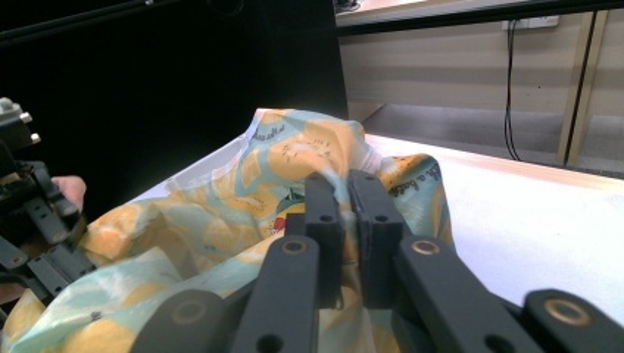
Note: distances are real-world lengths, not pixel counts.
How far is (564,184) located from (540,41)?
3.519ft

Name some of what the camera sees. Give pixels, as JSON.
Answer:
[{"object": "cloth", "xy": [295, 158]}]

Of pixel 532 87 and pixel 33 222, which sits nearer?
pixel 33 222

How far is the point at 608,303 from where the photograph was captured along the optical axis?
0.25 meters

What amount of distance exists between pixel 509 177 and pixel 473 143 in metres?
1.30

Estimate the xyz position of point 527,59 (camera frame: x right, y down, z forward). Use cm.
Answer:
(82.4, -44.8, 120.4)

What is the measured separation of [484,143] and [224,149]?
1.38m

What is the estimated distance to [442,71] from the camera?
4.695ft

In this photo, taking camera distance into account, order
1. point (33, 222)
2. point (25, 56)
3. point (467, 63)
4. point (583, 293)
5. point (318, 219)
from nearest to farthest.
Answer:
point (318, 219), point (33, 222), point (583, 293), point (25, 56), point (467, 63)

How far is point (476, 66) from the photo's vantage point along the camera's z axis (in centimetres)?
132.5

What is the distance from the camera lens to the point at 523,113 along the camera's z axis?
4.447ft

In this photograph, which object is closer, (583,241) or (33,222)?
(33,222)

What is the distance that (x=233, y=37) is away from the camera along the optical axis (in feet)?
5.07

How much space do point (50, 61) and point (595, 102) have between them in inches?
77.58

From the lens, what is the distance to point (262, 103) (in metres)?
1.68

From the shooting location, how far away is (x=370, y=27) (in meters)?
1.19

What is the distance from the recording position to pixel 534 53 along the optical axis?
1.18m

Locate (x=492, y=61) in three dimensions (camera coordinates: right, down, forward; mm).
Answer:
(729, -468, 1275)
